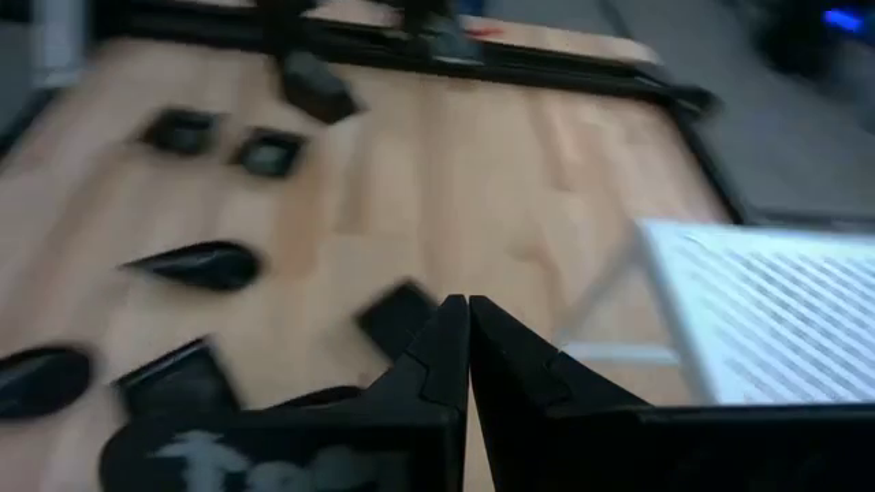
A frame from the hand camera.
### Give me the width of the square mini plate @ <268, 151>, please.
51 mm

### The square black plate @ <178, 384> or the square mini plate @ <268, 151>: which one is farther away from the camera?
The square mini plate

